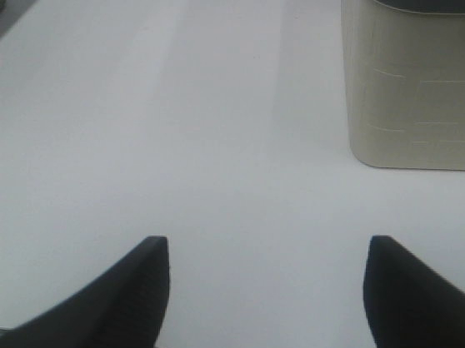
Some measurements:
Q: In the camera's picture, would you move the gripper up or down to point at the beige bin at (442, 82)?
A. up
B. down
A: A
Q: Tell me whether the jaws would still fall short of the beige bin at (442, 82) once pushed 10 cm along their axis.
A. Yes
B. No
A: A
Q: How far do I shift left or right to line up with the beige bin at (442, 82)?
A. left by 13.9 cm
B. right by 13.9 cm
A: B
